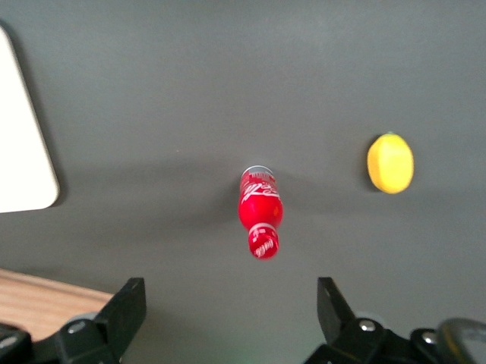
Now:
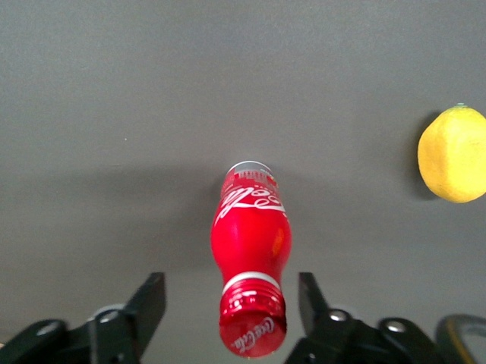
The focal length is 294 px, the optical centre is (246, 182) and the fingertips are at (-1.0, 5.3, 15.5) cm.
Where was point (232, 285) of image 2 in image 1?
[252, 229]
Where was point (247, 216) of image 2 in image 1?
[259, 199]
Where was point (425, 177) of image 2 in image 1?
[370, 177]
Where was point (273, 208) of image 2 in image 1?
[273, 195]
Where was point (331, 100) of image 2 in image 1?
[310, 126]
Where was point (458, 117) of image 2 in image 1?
[387, 140]
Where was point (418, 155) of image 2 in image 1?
[368, 162]
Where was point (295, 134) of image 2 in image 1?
[287, 148]
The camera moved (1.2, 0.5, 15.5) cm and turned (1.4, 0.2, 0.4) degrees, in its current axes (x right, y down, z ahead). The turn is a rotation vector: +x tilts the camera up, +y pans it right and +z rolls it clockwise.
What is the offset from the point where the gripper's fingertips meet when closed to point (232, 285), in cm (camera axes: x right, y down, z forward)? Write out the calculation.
Match in image 1: (252, 229)
Lens distortion: small
Corrected for the turn = (252, 229) rotated by (-1.4, -0.2, -0.4) degrees = (251, 236)
Shift in y = 236 - 285 = -49 px
Pixels from centre = 236 - 182 = 54 px
Depth = (focal length * move down - pixels from centre * move ahead) / shift = (294 * 0.5 - 54 * 15.5) / (-49) = (147 - 837) / (-49) = -690 / (-49) = 14.1 cm
Right of the camera = (x - centre x) * depth / focal length = (232 - 246) * 14.1 / 294 = -0.7 cm
Down from the camera = (y - centre y) * depth / focal length = (285 - 182) * 14.1 / 294 = 4.9 cm
From the fingertips = (right, down, depth) - fingertips = (-0.7, 4.9, 14.1) - (-1.0, 5.3, 15.5) = (0.3, -0.4, -1.4) cm
Would closing now pinch that exact spot? yes
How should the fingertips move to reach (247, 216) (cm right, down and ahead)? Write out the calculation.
Match in image 1: (259, 199)
Lens distortion: small, but the point shifts too little to triangulate reliably
Estimated depth ≈ 16.7 cm
Right of the camera = (x - centre x) * depth / focal length = (247 - 246) * 16.7 / 294 = 0.1 cm
Down from the camera = (y - centre y) * depth / focal length = (216 - 182) * 16.7 / 294 = 1.9 cm
From the fingertips = (right, down, depth) - fingertips = (0.1, 1.9, 16.7) - (-1.0, 5.3, 15.5) = (1.1, -3.4, 1.2) cm
Would closing now pinch that exact spot? no
